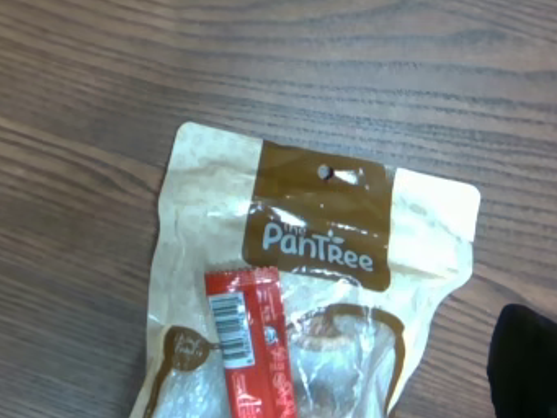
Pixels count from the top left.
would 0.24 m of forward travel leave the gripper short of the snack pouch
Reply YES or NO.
NO

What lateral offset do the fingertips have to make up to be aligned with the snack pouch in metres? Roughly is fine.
0.08 m right, approximately.

